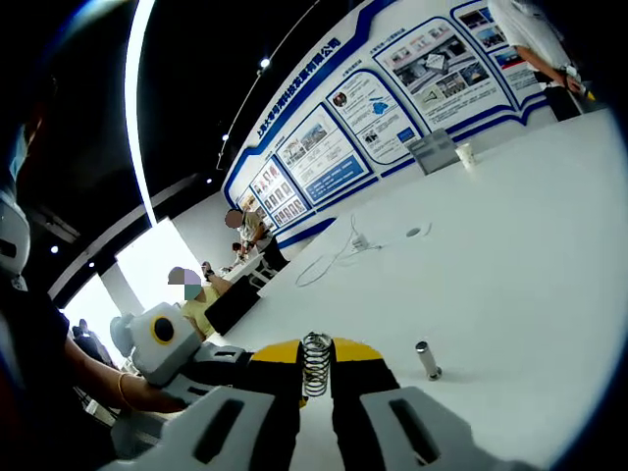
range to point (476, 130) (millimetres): 1289
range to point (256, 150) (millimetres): 3172
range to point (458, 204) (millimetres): 439
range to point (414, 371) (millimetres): 178
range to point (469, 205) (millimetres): 399
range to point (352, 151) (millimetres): 2267
